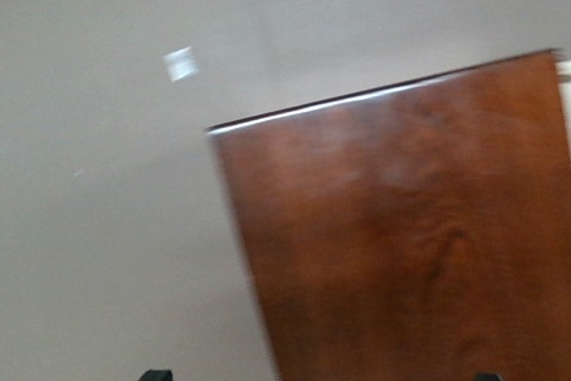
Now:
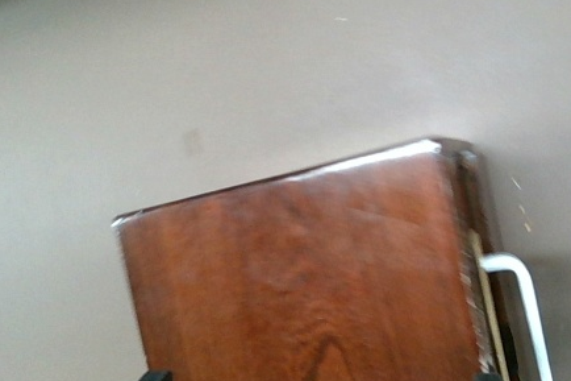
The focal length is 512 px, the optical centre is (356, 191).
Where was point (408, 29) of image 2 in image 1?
out of view
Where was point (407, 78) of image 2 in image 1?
[425, 6]
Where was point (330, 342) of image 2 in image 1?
[457, 236]
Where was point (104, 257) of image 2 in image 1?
[65, 199]
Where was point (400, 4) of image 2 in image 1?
out of view
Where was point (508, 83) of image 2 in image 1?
[515, 17]
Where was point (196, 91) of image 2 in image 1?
[190, 6]
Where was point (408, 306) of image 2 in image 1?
[529, 196]
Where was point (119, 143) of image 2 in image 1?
[84, 63]
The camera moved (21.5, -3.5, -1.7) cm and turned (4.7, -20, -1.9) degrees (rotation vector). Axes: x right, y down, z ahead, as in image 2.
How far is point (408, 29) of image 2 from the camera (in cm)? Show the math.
Same point in image 1: out of view, so can't triangulate
Depth by eye ~ 51.9 cm
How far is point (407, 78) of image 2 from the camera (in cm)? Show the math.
Same point in image 1: (425, 6)
Lens distortion: small
Without the rotation = (425, 6) rotated by (-4.7, 20, 1.9) degrees = (626, 39)
Parallax in x = 626 - 407 = 219 px
Pixels from centre = 626 - 356 = 270 px
Depth = (focal length * move right - pixels from centre * move ahead) / parallax = (512 * 21.5 - 270 * (-1.7)) / 219 = (11008 - (-459)) / 219 = 11467 / 219 = 52.4 cm
